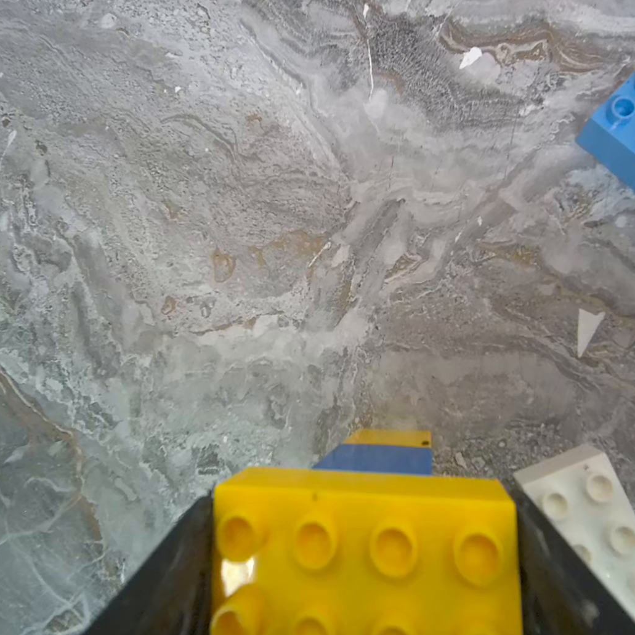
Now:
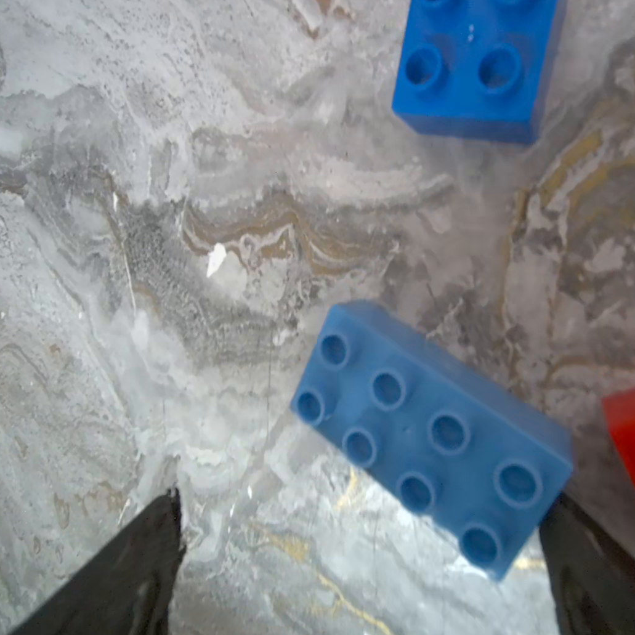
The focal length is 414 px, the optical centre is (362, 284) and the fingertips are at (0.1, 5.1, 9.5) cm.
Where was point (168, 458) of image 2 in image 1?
[390, 202]
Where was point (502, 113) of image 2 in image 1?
out of view
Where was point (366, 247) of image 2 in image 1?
[605, 58]
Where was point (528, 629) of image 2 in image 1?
out of view
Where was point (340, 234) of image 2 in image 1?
[585, 49]
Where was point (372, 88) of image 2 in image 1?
out of view
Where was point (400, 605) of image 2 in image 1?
[613, 282]
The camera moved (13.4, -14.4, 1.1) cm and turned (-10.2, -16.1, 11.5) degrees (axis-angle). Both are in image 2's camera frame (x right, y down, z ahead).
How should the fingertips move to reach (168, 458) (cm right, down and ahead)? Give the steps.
In image 1: (390, 202)
Lens distortion: small
Without the rotation = (390, 202) rotated by (10.2, 16.1, -11.5) degrees = (490, 97)
Disparity in y = 97 − 458 = -361 px
Pixels from centre = 97 − 284 = -187 px
Depth = (focal length × move down − pixels from centre × move ahead) ÷ disparity = (414 × (-14.4) − (-187) × 1.1) ÷ (-361) = (-5961.6 − (-205.7)) ÷ (-361) = -5755.9 ÷ (-361) = 15.9 cm
Right of the camera ≈ -7.5 cm
Down from the camera ≈ 6.2 cm
Offset = (right, down, depth) − fingertips = (-7.5, 6.2, 15.9) − (0.1, 5.1, 9.5) = (-7.6, 1.1, 6.4) cm
Is that point where the fingertips would close? no
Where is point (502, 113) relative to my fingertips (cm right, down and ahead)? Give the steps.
In image 1: out of view, so can't triangulate
Depth ≈ 8.7 cm
Right of the camera ≈ 3.0 cm
Down from the camera ≈ -3.4 cm
Offset = (right, down, depth) − fingertips = (3.0, -3.4, 8.7) − (0.1, 5.1, 9.5) = (2.9, -8.5, -0.8) cm
Is that point where the fingertips would close? no
